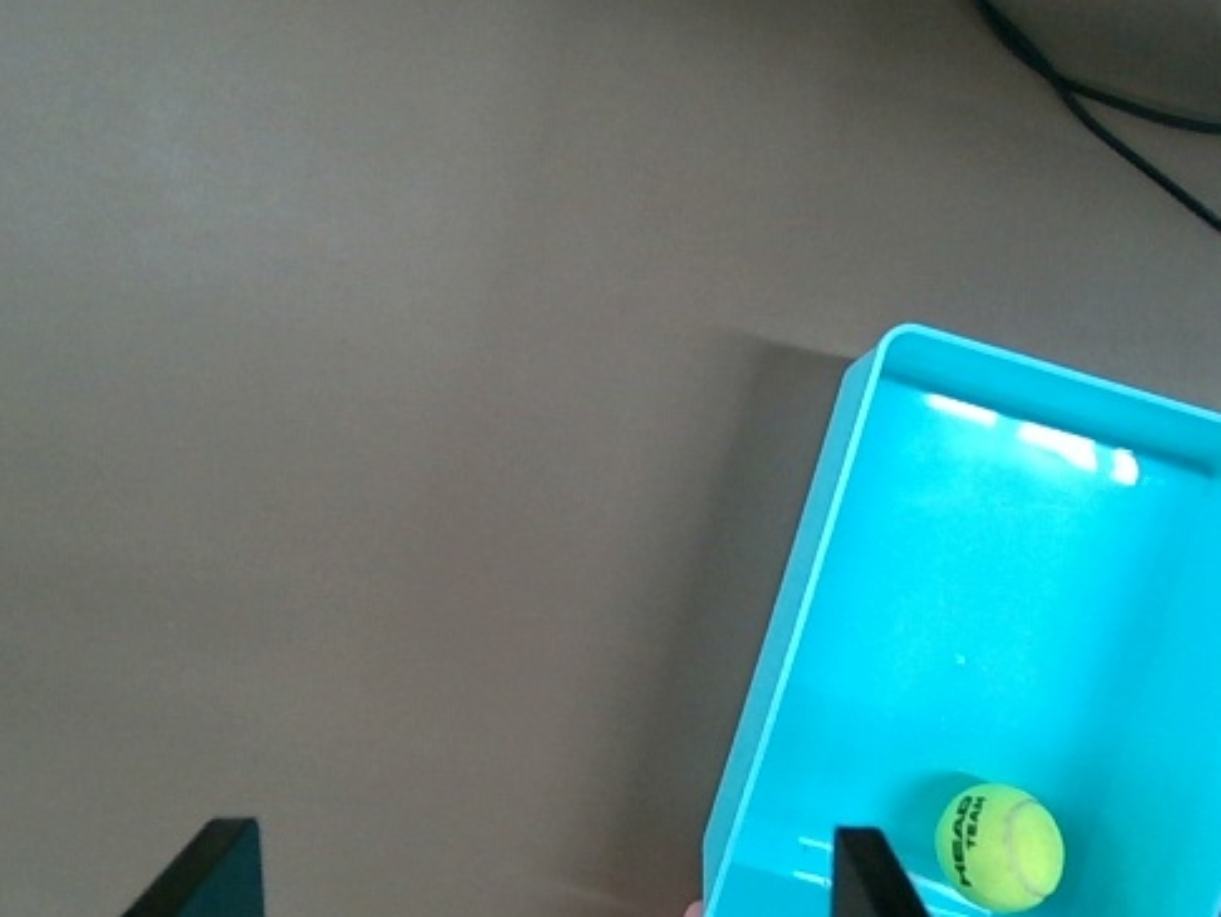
- true width of the tennis ball: 2.4 inches.
- the blue bin distance from lens: 21.6 inches.
- viewer distance to the tennis ball: 19.5 inches.
